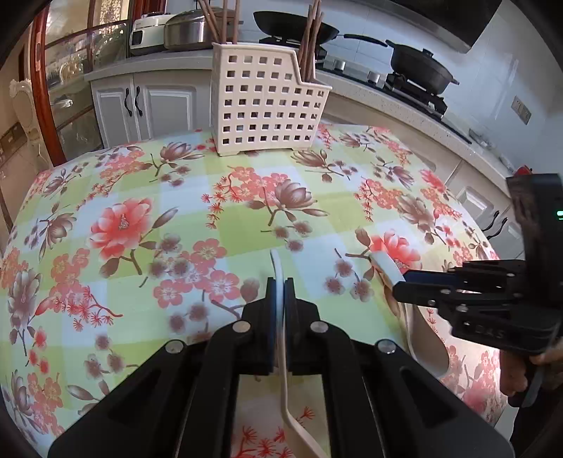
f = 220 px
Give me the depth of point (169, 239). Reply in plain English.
Estimated at 177 mm.
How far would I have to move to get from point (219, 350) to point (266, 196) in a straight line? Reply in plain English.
That's roughly 185 mm.
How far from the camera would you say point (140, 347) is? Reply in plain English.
Close to 116 mm.
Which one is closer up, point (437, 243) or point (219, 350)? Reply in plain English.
Point (219, 350), by the look of it.
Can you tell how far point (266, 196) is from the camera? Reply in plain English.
The camera is 232 mm from point (266, 196).
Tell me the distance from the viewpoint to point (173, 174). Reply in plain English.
About 231 mm from the camera.
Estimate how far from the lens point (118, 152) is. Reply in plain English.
Depth: 245 mm.
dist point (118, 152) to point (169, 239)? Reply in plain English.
That's roughly 205 mm.
